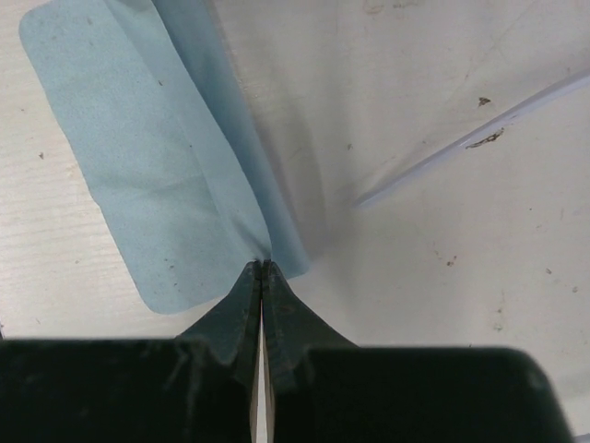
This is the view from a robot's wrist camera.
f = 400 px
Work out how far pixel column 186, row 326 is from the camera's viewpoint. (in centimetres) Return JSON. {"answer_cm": 18.3}
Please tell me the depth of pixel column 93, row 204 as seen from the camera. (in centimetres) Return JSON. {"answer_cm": 16.8}
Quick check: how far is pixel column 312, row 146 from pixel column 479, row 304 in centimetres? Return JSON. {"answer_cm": 10.9}
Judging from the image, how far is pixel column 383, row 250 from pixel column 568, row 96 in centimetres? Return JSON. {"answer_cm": 10.1}
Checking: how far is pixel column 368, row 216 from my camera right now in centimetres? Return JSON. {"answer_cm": 18.1}
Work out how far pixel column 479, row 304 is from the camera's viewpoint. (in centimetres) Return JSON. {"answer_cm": 19.4}
